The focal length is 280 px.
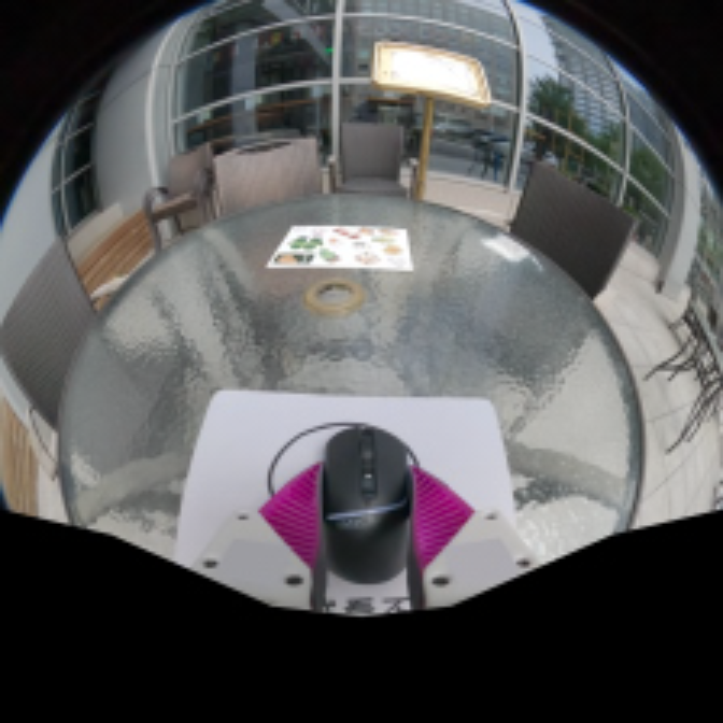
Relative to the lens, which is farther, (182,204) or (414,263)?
(182,204)

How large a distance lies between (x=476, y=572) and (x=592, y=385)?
0.320 meters

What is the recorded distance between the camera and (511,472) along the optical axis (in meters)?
0.201

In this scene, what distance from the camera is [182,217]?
238.0 cm

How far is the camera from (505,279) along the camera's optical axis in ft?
1.290

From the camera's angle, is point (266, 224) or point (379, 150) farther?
point (379, 150)

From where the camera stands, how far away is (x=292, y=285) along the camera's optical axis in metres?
0.362

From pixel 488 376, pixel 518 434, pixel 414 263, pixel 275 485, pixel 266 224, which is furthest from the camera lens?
pixel 266 224

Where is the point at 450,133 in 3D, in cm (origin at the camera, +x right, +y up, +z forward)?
(88.9, 228.7, 203.0)

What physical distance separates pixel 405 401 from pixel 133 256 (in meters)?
3.209

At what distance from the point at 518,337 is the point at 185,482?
0.385m

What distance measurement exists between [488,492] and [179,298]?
0.455m

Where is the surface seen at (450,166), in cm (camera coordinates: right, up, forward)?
(91.0, 200.8, 229.7)

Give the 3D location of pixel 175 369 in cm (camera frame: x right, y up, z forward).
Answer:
(-20.9, -1.0, 26.7)

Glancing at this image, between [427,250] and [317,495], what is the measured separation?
1.384 feet

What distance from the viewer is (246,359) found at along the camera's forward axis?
0.278 metres

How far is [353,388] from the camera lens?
25.8cm

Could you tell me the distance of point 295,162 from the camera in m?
1.045

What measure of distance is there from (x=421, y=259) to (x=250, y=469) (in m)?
0.370

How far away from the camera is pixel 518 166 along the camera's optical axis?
2.063 meters

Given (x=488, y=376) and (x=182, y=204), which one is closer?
(x=488, y=376)

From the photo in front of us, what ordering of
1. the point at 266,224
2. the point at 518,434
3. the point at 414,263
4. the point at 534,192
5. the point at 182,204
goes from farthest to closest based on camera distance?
1. the point at 182,204
2. the point at 534,192
3. the point at 266,224
4. the point at 414,263
5. the point at 518,434

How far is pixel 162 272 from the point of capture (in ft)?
1.346
